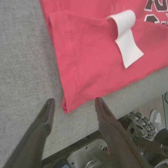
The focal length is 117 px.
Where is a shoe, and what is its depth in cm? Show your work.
Pixel: (157, 117)
Edges: (152, 111), (161, 129)
Apparent size = √((161 − 152)² + (129 − 111)²) = 20 px
Actual size ≈ 12.8 cm
Distance = focal length × actual size / apparent size = 117 × 12.8 / 20 = 74.9 cm
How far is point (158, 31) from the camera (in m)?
0.160
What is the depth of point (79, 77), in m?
0.107
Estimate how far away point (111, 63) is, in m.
0.123
